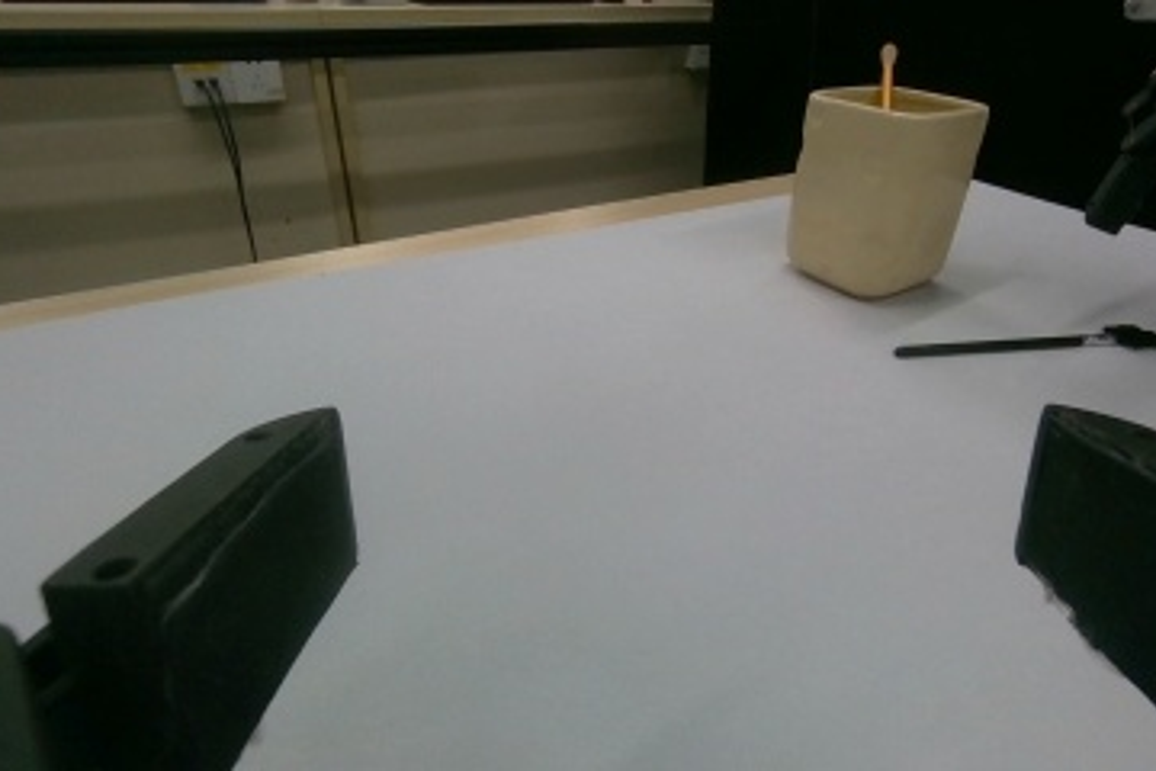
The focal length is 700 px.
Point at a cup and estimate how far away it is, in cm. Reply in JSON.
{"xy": [884, 162], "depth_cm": 38.0}
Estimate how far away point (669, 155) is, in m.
1.890
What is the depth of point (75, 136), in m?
1.148
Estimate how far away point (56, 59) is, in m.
0.827
